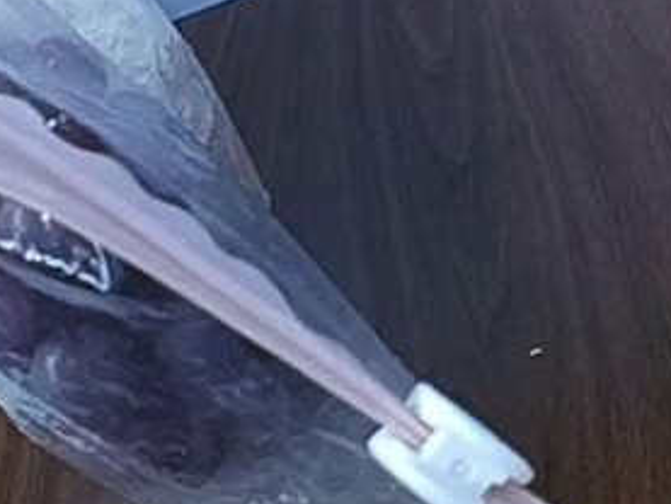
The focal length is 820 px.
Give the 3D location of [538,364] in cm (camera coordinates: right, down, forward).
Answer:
(7.4, 4.2, 29.5)

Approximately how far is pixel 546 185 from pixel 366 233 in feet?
0.275

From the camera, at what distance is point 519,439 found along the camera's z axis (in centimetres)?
27.8

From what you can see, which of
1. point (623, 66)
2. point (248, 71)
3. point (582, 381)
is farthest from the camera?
point (248, 71)

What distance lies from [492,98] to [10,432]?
0.960ft

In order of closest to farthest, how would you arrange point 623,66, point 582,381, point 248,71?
point 582,381
point 623,66
point 248,71

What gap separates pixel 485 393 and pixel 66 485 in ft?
0.617

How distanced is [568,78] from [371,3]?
0.168 metres

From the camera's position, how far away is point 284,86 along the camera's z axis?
18.96 inches

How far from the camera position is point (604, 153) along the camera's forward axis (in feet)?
1.142

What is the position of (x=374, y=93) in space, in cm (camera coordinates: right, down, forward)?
(2.1, -8.6, 44.2)

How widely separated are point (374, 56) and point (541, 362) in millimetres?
235

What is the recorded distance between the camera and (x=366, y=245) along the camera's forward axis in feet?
1.212

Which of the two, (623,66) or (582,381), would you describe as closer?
(582,381)

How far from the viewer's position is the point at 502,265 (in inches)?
13.08

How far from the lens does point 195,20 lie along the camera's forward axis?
59.3 cm

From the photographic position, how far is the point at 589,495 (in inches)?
10.03

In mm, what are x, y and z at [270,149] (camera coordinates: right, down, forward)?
(-36, -56, 446)

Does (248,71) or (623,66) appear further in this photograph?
(248,71)

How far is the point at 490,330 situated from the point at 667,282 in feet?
0.230

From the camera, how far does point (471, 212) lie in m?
0.358

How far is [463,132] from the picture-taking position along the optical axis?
39.4 centimetres
